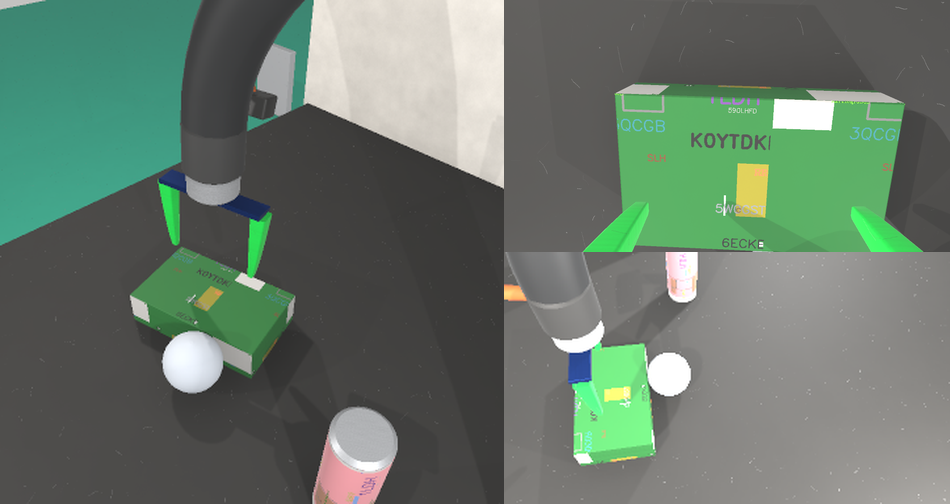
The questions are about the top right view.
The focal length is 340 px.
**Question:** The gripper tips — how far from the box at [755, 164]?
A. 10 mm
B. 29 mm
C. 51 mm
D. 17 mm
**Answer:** C.

